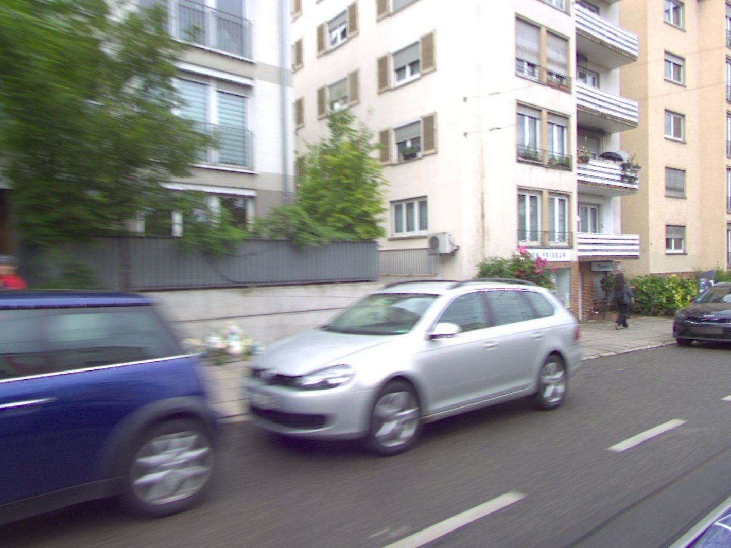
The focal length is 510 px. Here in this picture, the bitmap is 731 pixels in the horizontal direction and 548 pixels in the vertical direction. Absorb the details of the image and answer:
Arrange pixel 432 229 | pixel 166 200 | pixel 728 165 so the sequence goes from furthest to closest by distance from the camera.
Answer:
pixel 728 165 > pixel 432 229 > pixel 166 200

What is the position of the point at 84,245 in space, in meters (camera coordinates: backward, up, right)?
(-7.44, 0.42, -4.29)

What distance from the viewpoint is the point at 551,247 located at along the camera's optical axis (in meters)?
18.5

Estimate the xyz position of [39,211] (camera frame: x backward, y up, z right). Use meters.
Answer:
(-6.99, 0.87, -4.72)

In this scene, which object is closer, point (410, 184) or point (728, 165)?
point (410, 184)

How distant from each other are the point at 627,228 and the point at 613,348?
17.8 metres

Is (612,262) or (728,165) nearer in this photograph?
(612,262)

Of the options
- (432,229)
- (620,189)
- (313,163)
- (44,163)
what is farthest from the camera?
(620,189)

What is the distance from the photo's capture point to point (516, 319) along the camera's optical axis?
19.3 ft

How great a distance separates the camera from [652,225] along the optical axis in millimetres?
26142

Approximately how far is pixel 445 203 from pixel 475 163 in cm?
157

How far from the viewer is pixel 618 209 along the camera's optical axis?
2380 centimetres

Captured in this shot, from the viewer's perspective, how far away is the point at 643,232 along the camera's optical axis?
86.7ft

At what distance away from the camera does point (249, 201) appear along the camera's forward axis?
1328 centimetres

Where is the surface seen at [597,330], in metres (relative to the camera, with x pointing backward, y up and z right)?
(-14.24, -1.44, 6.13)

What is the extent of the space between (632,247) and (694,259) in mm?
8817

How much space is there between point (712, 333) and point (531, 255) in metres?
4.67

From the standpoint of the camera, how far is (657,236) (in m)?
26.3

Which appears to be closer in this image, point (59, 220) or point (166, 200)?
point (59, 220)

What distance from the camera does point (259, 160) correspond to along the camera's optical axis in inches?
521

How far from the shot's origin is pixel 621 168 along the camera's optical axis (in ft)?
71.3

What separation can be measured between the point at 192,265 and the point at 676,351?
32.3 ft

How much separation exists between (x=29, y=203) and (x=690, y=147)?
1212 inches
